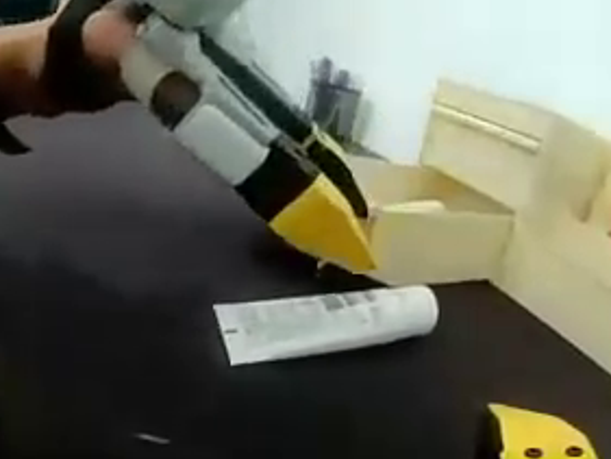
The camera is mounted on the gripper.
(1) Estimate depth: point column 507, row 101. In metres, please.
Solution: about 0.345 m
(2) What's the difference between how far point column 111, row 214 is and how far point column 172, row 338 is from the camera in metres?
Solution: about 0.102 m
(3) Estimate the distance between the camera and point column 225, row 412. In metres, please.
Solution: about 0.166 m
(4) Checking: how far is point column 305, row 312 from my camera right now in metres?
Solution: about 0.225 m
